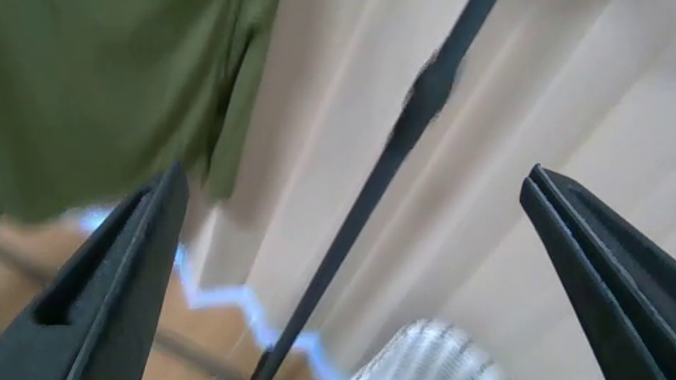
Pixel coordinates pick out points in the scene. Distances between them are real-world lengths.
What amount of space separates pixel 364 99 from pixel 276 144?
184 millimetres

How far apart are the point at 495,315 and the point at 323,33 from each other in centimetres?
48.3

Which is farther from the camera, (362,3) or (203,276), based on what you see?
(203,276)

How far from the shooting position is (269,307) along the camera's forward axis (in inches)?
39.67

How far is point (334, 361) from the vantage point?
957 millimetres

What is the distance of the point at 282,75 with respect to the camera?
741 mm

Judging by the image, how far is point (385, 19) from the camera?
2.141 ft

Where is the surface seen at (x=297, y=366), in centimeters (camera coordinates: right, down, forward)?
(-8.4, 37.1, 94.0)

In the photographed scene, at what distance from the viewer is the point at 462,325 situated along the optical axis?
0.68m

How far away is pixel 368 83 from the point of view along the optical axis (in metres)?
0.71

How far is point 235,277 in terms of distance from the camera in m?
1.00

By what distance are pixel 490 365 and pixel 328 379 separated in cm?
40.2

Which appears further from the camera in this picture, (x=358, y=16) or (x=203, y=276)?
(x=203, y=276)

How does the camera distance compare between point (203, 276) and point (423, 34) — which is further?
point (203, 276)

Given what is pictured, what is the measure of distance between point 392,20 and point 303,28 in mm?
135

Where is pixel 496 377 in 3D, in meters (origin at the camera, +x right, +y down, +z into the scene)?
(0.230, 0.273, 0.655)

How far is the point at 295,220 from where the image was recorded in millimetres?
913

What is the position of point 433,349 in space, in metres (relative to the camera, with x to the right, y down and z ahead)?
(0.149, 0.251, 0.709)

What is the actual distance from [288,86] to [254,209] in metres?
0.28

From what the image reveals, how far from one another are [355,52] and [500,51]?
207 mm

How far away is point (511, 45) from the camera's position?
63.9 cm
